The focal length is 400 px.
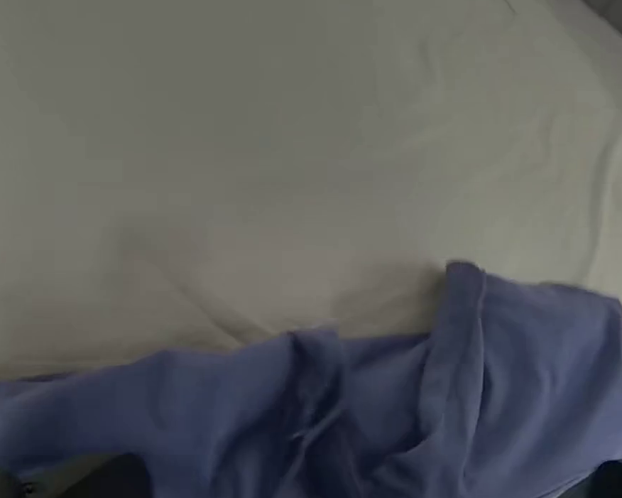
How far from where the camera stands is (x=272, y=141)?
10.18 inches

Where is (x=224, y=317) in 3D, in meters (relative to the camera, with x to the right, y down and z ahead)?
(-0.044, 0.034, 0.199)

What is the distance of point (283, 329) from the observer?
206 millimetres

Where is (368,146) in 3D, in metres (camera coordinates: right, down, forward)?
(0.040, -0.074, 0.283)

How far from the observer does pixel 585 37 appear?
0.626 metres

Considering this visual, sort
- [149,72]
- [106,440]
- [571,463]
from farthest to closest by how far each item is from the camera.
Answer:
[149,72]
[571,463]
[106,440]

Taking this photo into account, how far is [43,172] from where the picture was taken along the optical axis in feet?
0.665

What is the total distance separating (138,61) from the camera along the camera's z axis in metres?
0.258

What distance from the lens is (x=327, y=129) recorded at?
0.278 meters

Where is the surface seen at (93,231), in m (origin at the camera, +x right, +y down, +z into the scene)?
(-0.117, -0.011, 0.198)

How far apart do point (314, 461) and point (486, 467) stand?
0.265 ft

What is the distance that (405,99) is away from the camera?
322 millimetres

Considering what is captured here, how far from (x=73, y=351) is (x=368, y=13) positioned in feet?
1.295

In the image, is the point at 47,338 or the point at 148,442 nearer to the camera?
the point at 148,442

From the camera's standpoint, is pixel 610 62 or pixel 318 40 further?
pixel 610 62

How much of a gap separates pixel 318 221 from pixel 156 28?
207mm

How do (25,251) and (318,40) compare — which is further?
(318,40)

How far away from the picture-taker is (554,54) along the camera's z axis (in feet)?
1.671

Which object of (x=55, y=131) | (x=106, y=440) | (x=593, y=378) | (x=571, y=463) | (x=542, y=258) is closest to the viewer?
(x=106, y=440)

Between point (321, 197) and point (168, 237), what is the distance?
0.314 feet

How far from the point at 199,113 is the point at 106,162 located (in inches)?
2.70

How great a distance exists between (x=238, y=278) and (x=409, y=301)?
0.102 m

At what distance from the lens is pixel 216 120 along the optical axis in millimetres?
254
